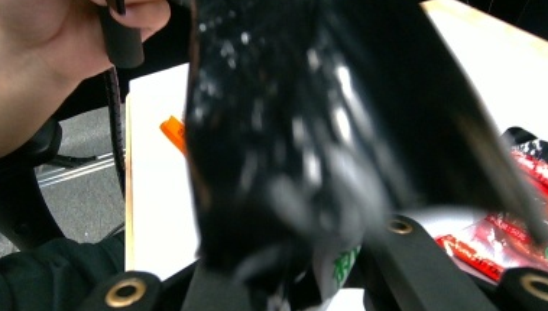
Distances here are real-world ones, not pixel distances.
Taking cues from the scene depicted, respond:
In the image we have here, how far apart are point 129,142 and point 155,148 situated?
0.043 meters

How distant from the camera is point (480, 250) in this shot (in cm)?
23.1

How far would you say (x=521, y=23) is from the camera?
4.159 ft

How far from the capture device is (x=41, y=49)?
20.8 centimetres

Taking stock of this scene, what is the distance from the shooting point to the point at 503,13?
1265mm

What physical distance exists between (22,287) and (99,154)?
1247 mm

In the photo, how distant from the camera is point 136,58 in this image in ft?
0.725

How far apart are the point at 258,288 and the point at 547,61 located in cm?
50.4

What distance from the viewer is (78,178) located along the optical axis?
129.7cm

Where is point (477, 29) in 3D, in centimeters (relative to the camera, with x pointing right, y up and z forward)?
(29.8, 18.4, 46.0)

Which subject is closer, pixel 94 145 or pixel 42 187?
pixel 42 187

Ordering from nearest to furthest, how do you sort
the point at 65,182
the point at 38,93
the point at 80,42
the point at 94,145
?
1. the point at 80,42
2. the point at 38,93
3. the point at 65,182
4. the point at 94,145

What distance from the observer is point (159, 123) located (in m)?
0.400

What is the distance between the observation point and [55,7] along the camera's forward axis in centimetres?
18.7

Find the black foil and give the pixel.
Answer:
(289, 126)

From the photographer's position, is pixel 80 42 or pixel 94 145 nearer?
pixel 80 42

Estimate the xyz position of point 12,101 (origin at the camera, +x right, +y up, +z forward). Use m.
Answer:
(-0.209, 0.043, 0.246)

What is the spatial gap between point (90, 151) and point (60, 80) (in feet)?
4.507
